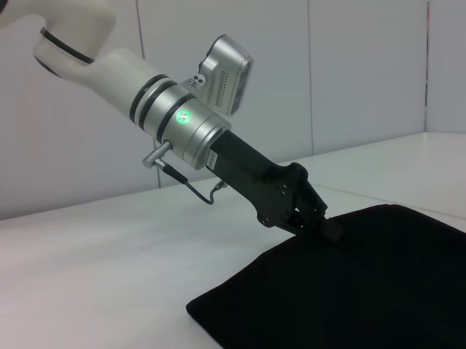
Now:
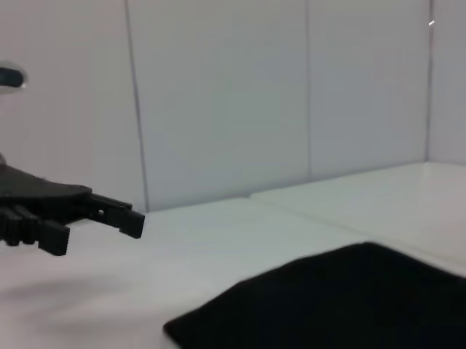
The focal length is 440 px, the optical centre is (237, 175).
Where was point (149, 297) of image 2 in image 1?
[176, 255]
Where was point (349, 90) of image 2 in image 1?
[348, 64]
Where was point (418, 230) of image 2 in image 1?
[419, 191]
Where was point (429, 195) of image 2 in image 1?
[428, 162]
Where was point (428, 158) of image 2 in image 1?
[427, 129]
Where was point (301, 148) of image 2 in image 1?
[303, 123]
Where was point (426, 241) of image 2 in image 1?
[426, 200]
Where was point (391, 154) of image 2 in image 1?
[390, 126]
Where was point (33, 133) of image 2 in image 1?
[51, 114]
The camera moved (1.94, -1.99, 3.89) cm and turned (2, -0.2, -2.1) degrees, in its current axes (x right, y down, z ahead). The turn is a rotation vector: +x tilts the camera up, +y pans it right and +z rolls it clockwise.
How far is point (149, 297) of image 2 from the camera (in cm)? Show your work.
In image 1: (176, 255)
Lens distortion: small
With the camera's turn undone = (176, 255) rotated by (-2, 0.2, 2.1) degrees = (174, 269)
Shift in y = 269 - 297 = -28 px
Pixels from centre = 269 - 175 = 94 px
Depth = (focal length · move down - pixels from centre · move ahead) / shift = (440 · (-1.99) - 94 · 3.89) / (-28) = (-875.6 - 365.66) / (-28) = -1241.26 / (-28) = 44.3 cm
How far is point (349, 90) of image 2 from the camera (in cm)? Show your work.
In image 1: (348, 64)
Lens distortion: small
With the camera's turn undone = (348, 64) rotated by (-2, 0.2, 2.1) degrees = (352, 84)
Shift in y = 84 - 90 = -6 px, too small to triangulate
Depth by eye ≈ 103.6 cm
